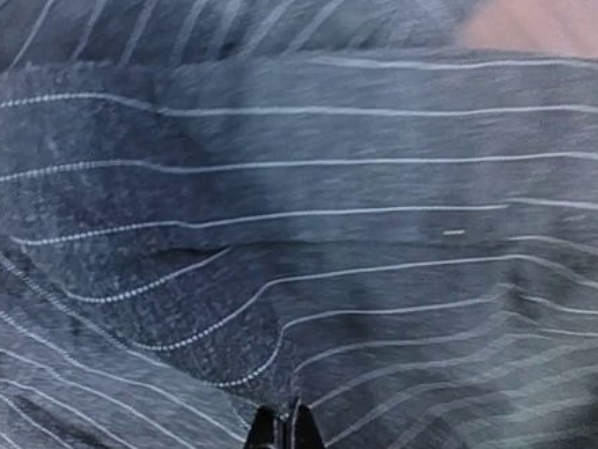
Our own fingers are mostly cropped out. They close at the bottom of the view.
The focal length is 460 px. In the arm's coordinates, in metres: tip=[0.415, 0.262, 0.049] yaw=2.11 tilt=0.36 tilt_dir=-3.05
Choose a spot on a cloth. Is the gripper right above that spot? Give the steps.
Cloth: pixel (513, 375)
Going straight down, the gripper lands at: (264, 367)
Offset right in the image ≈ 0.087 m
Offset up in the image ≈ -0.018 m
Image right, in the arm's axes = (cos(yaw), sin(yaw)) = (cos(2.11), sin(2.11)) = (-0.513, 0.858)
Image up, in the arm's axes = (-sin(yaw), cos(yaw)) = (-0.858, -0.513)
Move = offset right × image right + offset up × image up = 0.087 × (-0.513, 0.858) + (-0.018) × (-0.858, -0.513) = (-0.029, 0.084) m
Target = tip + move = (0.415, 0.262) + (-0.029, 0.084) = (0.386, 0.346) m
Length of the move = √((-0.029)² + 0.084²) = 0.089 m
Lined up (within 0.02 m)? 0.089 ≥ 0.02, so no
